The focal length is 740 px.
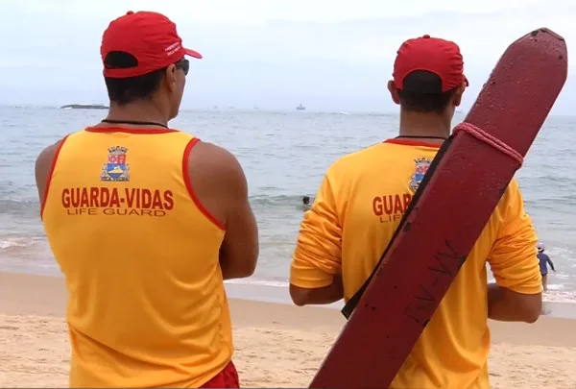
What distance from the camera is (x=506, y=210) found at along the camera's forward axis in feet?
7.29

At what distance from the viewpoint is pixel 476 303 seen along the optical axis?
2303mm

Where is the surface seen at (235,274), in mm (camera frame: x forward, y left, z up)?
(2352, 167, -255)

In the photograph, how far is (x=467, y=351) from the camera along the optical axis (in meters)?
2.30

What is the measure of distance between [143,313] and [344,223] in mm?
671

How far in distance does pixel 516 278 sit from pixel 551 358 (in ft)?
19.1

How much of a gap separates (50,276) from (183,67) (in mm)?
10007

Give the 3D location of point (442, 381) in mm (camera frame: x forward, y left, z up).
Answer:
(2262, -474, -576)

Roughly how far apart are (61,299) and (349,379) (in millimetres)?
8570

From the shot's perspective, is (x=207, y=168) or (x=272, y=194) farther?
(x=272, y=194)

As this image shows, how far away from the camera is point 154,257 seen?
2109 mm

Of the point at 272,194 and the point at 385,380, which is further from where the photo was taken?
the point at 272,194

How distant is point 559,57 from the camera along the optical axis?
2.08 m

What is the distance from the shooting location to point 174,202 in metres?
2.07

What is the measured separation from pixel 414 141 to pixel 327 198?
33 centimetres

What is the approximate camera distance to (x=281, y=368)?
6.67 metres

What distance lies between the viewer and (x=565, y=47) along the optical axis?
6.97ft

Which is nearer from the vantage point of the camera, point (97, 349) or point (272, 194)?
point (97, 349)

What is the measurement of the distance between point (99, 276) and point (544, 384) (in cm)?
545

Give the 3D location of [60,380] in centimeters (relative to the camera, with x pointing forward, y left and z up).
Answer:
(592, 183, -150)

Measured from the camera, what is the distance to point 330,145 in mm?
50188
